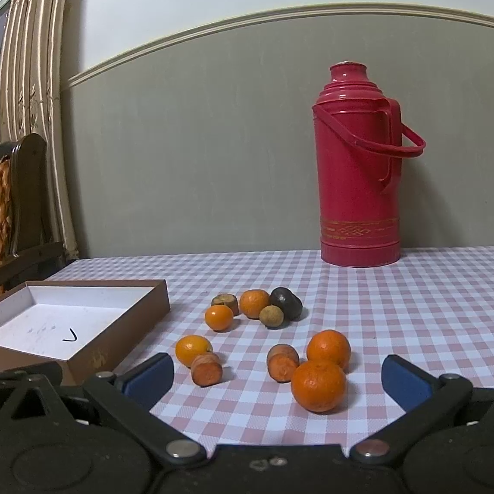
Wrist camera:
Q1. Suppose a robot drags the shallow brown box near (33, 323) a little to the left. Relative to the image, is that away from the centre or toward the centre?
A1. away from the centre

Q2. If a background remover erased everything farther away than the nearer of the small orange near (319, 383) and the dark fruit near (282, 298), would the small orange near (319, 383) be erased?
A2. no

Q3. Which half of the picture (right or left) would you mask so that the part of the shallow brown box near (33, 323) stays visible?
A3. right

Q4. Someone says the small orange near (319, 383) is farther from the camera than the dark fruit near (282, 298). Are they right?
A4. no

